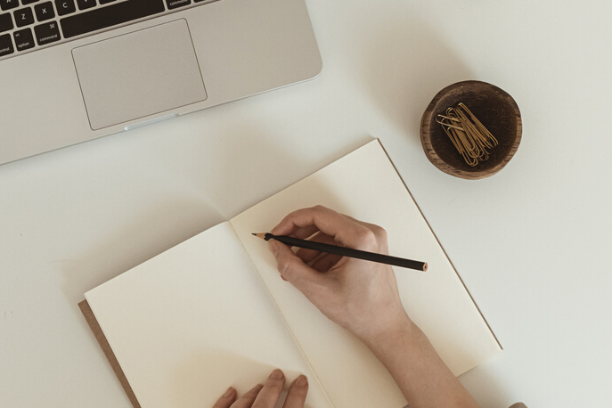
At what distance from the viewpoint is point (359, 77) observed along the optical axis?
777 millimetres

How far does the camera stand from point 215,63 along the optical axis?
2.42 ft

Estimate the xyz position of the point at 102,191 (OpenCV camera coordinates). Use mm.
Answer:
(-229, -15, 741)

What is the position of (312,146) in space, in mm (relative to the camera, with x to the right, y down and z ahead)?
(5, -65, 770)

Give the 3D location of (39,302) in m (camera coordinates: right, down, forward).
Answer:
(-0.30, 0.11, 0.72)

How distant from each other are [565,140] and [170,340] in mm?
489

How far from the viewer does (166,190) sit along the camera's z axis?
75 centimetres

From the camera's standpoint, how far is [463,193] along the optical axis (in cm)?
77

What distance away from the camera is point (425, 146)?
744mm

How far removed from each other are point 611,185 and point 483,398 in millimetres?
273

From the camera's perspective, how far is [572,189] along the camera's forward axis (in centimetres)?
79

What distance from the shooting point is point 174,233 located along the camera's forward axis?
2.46ft

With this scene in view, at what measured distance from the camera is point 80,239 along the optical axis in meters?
0.73

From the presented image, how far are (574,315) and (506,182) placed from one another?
0.16 meters

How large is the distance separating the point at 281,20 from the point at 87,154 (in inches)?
10.3

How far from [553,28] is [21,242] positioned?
2.11 ft

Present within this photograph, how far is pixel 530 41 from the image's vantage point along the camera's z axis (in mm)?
796

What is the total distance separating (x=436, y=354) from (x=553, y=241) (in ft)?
0.59
